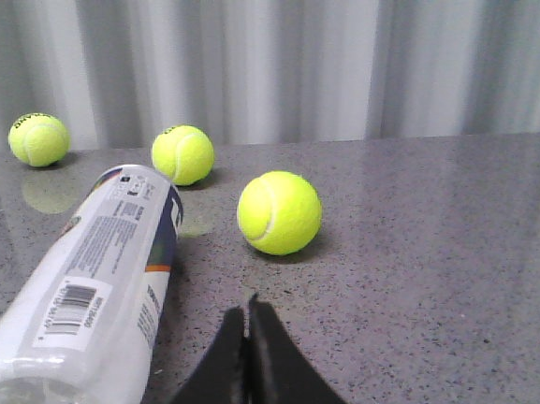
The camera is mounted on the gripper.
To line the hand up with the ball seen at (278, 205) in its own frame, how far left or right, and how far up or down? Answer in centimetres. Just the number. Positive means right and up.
+2, -4

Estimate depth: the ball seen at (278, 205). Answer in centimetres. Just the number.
34

